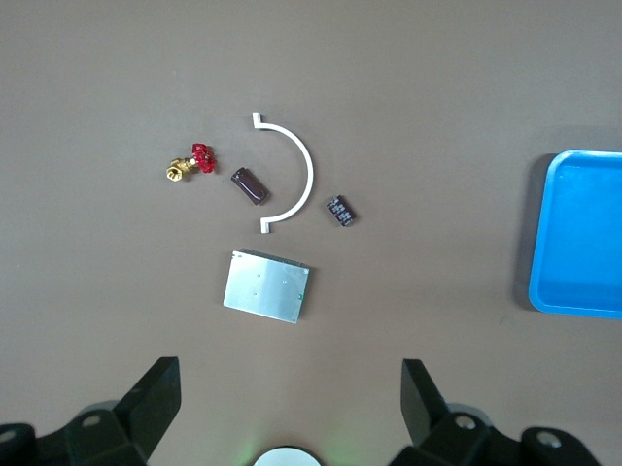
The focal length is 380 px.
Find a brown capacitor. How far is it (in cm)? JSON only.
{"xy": [243, 177], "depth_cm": 62.0}
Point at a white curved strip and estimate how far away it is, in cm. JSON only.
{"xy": [266, 220], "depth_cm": 62.7}
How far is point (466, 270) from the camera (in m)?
0.641
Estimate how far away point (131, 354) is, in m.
0.705
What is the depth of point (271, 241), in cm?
65.7
